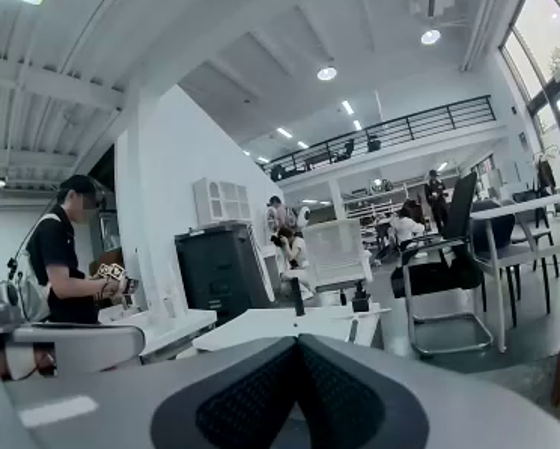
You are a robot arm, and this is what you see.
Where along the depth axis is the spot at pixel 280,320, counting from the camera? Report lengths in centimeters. Around 97.0 centimeters.
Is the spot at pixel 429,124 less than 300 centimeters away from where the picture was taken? No.
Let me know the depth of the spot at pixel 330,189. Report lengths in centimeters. Around 638.0 centimeters.
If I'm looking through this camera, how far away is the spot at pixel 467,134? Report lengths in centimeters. Around 419.7 centimeters.
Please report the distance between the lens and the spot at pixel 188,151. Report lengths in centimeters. Around 317.0 centimeters.
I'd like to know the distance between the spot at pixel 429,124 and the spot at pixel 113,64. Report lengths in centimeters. Around 625.2 centimeters.
